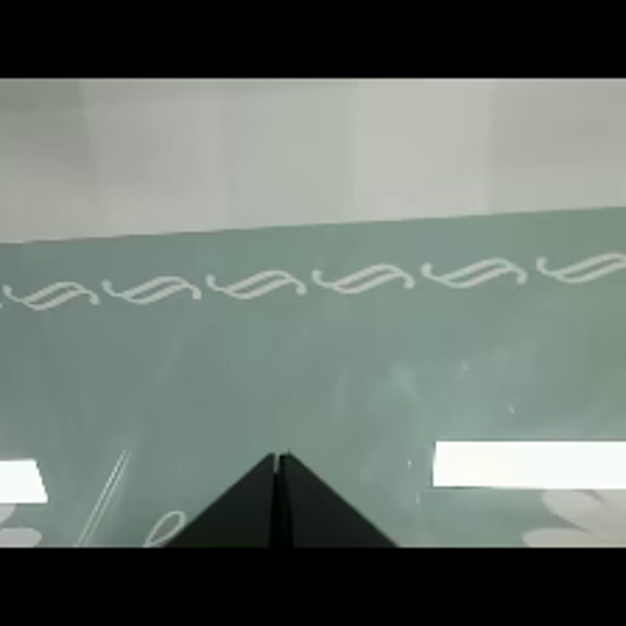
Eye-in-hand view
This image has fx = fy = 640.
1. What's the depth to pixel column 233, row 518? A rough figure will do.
Approximately 145 mm.
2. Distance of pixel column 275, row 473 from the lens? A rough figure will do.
Approximately 179 mm.
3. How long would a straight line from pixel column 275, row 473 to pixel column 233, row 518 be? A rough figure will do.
Approximately 35 mm.
